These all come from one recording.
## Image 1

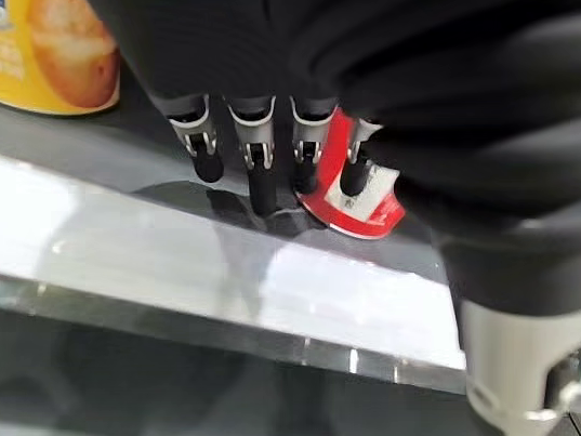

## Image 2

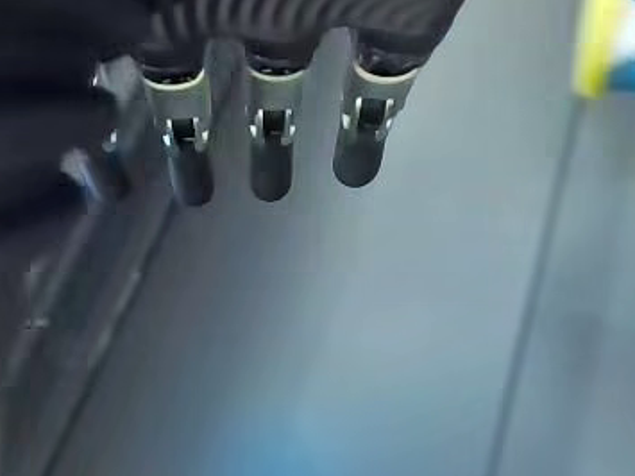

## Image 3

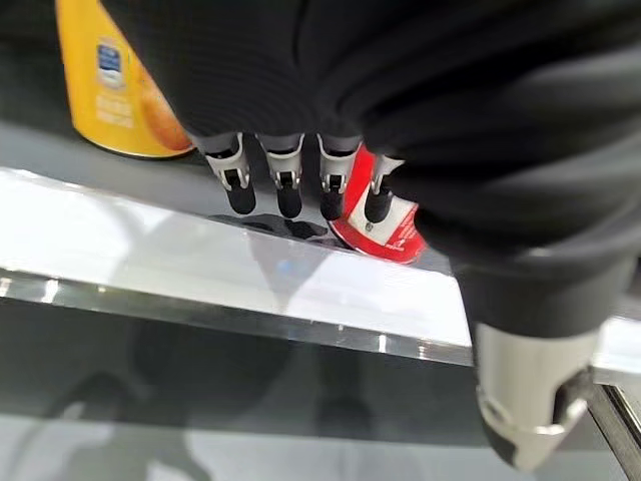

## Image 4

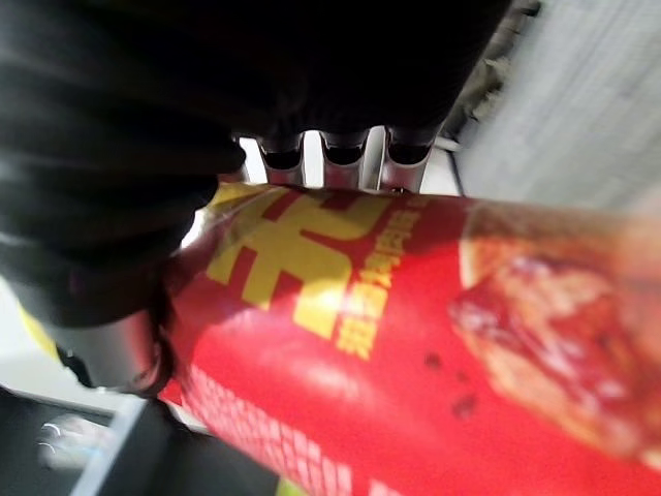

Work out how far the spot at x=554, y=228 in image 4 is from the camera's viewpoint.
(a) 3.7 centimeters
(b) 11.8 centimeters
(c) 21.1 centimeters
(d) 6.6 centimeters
(d)
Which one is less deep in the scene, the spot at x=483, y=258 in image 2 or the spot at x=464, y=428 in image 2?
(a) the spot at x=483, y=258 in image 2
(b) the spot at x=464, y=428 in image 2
(b)
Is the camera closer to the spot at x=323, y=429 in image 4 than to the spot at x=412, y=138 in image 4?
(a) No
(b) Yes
(b)
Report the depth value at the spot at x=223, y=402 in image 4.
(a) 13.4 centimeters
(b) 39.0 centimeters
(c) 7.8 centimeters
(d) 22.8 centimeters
(c)
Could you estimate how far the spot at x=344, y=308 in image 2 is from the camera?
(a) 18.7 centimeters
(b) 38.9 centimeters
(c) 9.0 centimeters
(b)
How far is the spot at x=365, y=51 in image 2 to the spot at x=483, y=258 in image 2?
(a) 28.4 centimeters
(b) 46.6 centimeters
(a)
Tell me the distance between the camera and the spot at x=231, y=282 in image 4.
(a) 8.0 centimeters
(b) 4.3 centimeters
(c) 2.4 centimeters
(a)
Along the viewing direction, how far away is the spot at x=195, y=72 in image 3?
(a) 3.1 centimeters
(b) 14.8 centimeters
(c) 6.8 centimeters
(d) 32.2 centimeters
(c)
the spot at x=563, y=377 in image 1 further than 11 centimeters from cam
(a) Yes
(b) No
(b)
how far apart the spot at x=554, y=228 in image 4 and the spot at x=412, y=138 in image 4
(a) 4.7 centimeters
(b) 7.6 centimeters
(a)
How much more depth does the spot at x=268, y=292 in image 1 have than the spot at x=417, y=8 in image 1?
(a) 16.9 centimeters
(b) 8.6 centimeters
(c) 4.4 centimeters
(b)
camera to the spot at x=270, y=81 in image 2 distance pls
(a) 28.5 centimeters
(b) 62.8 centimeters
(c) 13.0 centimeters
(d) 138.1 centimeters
(c)
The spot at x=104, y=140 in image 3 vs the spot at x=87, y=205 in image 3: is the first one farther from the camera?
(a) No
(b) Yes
(b)
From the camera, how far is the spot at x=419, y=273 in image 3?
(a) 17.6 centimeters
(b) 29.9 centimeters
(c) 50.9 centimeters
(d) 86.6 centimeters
(a)
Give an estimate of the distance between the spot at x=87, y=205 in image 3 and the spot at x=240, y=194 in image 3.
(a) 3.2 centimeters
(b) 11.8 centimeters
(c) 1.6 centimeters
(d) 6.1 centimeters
(d)
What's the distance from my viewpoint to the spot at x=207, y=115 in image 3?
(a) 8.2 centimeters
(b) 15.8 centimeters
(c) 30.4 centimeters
(a)
